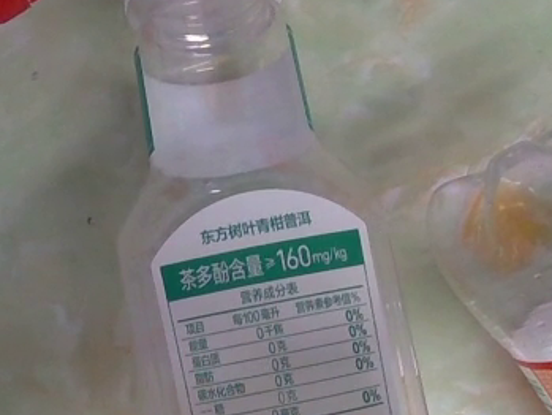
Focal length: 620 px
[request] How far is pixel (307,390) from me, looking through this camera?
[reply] 11.6 centimeters
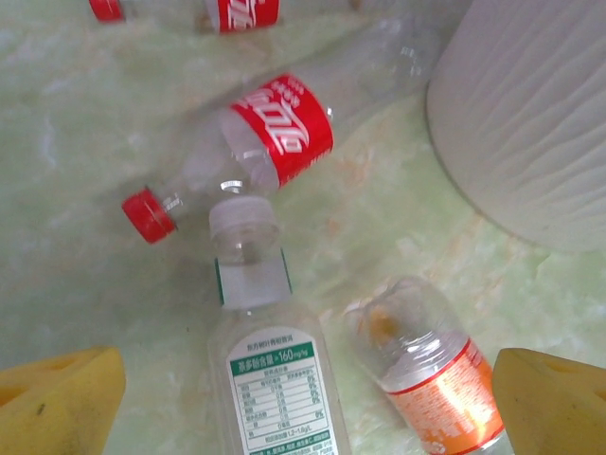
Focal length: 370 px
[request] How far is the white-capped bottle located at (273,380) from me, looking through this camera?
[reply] 17.1 centimeters
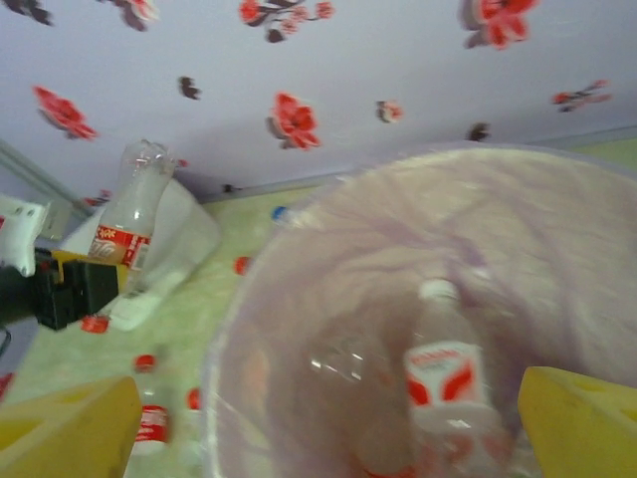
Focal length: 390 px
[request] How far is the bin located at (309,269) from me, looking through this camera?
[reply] 28.7 centimeters
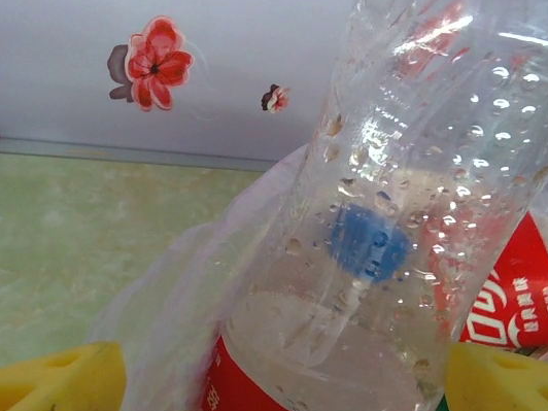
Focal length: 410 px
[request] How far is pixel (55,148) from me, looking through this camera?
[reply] 49.1 centimeters
